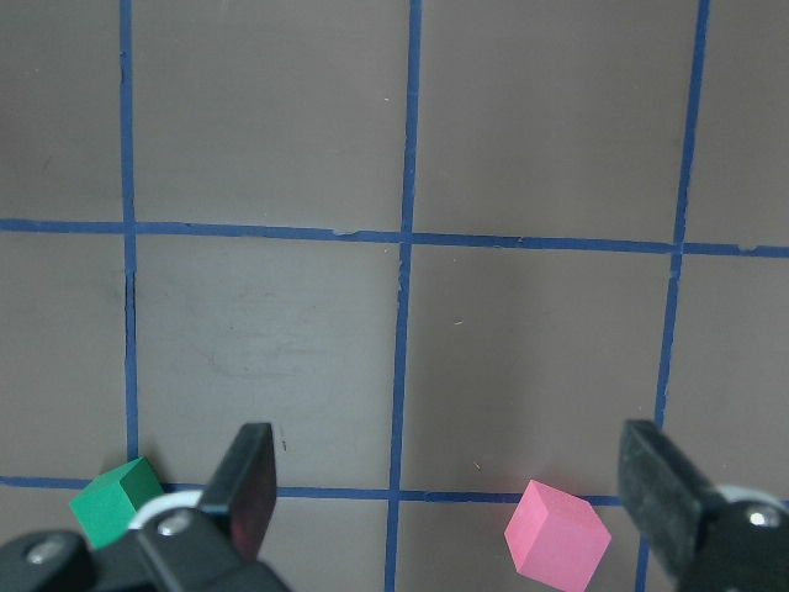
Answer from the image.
> If the pink cube at column 557, row 537 slid a bit rightward in the camera's view, would the room between it and the gripper become smaller or larger?
(1) larger
(2) smaller
1
> Is this statement true or false: the pink cube at column 557, row 537 is not to the right of the green cube at column 105, row 506?
(1) false
(2) true
1
